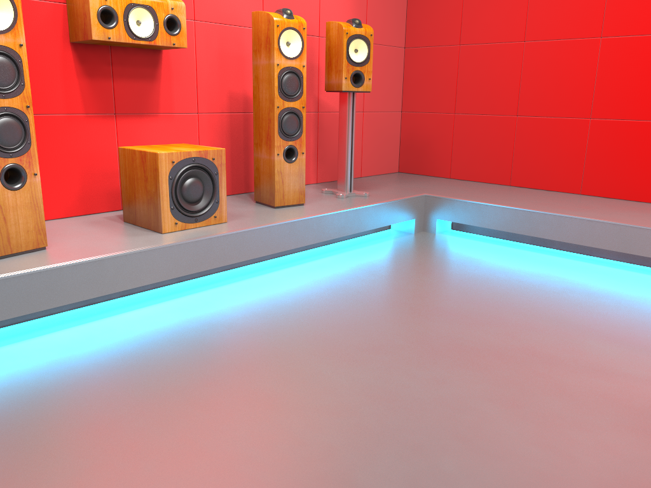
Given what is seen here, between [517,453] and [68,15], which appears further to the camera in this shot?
[68,15]

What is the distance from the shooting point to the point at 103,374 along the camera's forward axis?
176 cm

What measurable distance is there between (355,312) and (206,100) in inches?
65.9

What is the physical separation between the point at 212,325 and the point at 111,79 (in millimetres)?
1473

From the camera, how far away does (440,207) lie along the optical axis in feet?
11.9

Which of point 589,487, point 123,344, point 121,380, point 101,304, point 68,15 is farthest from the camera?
point 68,15

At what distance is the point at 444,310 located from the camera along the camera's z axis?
2.35 m

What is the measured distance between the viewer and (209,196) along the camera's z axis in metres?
2.65

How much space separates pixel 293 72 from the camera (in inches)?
119

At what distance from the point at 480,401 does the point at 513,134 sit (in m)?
2.85

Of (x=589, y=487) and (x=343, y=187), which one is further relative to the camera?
(x=343, y=187)

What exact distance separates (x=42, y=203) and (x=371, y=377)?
1.43 m

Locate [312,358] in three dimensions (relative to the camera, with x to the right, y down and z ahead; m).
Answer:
(-0.04, 0.39, 1.90)

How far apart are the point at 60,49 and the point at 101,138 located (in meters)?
0.45

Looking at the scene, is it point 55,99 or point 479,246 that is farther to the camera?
point 479,246

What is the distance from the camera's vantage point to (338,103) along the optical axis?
4082mm

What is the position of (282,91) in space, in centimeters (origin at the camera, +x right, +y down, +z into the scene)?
(-23, -81, 299)

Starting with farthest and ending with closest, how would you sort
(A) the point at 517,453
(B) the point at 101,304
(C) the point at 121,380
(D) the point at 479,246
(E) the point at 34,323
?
(D) the point at 479,246, (B) the point at 101,304, (E) the point at 34,323, (C) the point at 121,380, (A) the point at 517,453

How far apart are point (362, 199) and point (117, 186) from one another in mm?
1420

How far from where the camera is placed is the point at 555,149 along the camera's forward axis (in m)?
3.86

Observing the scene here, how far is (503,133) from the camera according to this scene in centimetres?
409

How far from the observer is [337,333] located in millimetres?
2104

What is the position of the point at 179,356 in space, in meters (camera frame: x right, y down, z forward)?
(-0.49, 0.38, 1.90)
